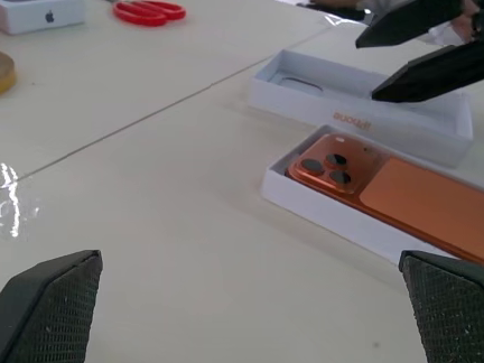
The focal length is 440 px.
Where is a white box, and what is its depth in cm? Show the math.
Location: (410, 133)
Edge pixels: (253, 79), (471, 134)
Size in pixels = sqrt((471 - 253)**2 + (134 - 79)**2) = 225 px
Real size ~ 17.9 cm
Distance = focal length * real size / size in pixels = 440 * 17.9 / 225 = 35.0 cm
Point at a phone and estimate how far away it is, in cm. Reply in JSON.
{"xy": [475, 224], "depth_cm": 24.9}
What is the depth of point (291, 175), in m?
0.27
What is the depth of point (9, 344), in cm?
6.2
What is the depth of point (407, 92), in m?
0.30
